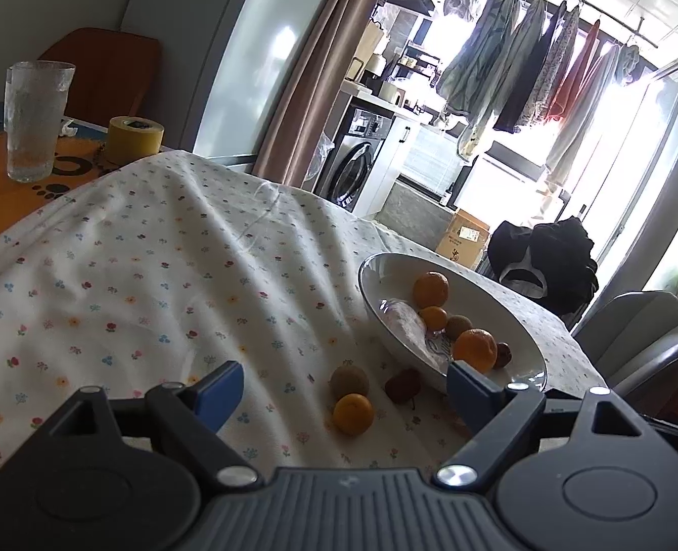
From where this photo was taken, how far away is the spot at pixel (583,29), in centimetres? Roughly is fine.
160cm
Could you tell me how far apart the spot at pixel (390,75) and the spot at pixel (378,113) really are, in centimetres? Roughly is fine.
102cm
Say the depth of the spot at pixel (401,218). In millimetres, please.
2869mm
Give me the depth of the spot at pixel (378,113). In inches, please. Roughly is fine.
73in
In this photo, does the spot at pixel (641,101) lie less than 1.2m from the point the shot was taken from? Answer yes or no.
no
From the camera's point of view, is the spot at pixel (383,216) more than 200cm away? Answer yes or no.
yes
